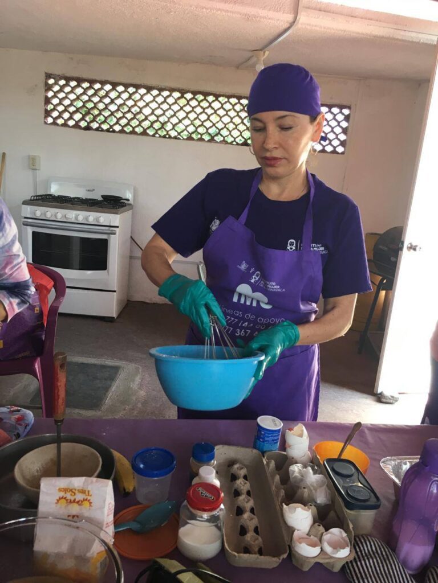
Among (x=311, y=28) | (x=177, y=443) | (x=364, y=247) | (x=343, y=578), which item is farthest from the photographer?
(x=311, y=28)

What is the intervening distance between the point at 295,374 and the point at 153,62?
11.7ft

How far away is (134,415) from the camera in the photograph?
2523 mm

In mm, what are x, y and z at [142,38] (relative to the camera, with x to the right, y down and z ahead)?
(-543, -1807, 3182)

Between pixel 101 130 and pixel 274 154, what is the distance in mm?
3384

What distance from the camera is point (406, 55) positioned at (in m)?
3.11

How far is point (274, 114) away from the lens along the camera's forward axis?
3.63 ft

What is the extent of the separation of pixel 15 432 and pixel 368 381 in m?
2.81

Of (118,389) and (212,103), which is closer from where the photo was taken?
(118,389)

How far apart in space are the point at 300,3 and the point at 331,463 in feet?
7.99

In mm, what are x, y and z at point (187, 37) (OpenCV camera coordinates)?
(-219, -1754, 3082)

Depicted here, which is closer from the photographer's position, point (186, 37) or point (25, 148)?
point (186, 37)

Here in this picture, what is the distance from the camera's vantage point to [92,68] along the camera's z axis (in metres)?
3.95

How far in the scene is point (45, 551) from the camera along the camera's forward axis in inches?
23.0

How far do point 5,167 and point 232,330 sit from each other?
12.2 ft

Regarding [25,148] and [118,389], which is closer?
[118,389]

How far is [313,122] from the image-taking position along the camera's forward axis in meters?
1.15

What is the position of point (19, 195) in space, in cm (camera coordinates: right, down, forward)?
(-187, -90, 419)

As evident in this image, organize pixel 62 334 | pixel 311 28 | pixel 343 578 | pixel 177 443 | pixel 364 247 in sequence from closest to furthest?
pixel 343 578
pixel 177 443
pixel 364 247
pixel 311 28
pixel 62 334

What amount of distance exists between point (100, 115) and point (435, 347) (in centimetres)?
370

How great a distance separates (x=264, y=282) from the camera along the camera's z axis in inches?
48.3

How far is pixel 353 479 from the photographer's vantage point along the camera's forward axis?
2.77 ft

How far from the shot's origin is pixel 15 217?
430cm
